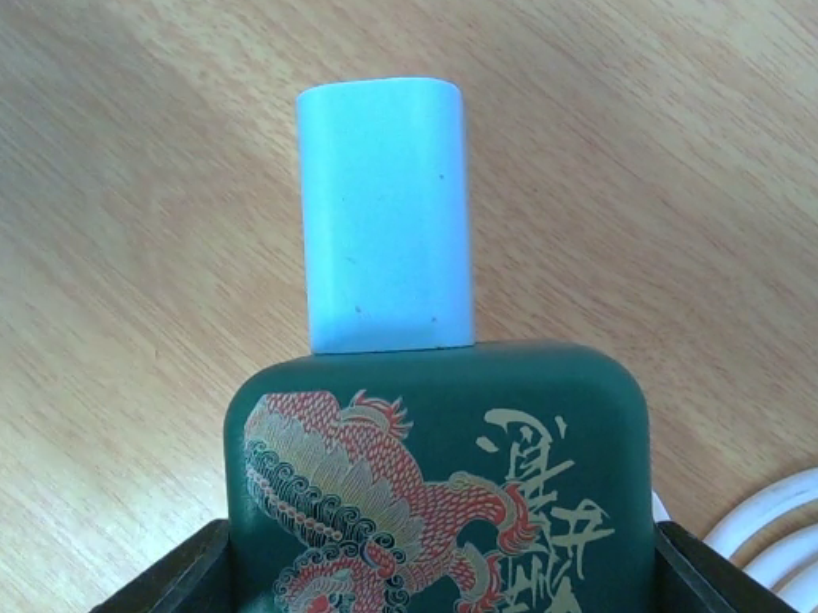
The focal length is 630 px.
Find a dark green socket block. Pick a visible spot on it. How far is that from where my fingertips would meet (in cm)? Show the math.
Where the fingertips would meet: pixel (443, 553), depth ≈ 9.5 cm
Dark green socket block: pixel (441, 528), depth ≈ 7.8 cm
Ahead = object depth − fingertip depth = 7.8 − 9.5 = -1.7 cm
Right of the fingertips ≈ 0.0 cm
Down from the fingertips ≈ -0.9 cm
Straight-line distance = √(ahead² + right² + down²) = √((-1.7)² + 0.0² + (-0.9)²) = 1.9 cm
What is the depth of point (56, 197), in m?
0.176
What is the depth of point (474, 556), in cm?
7.7
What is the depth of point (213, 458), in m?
0.173
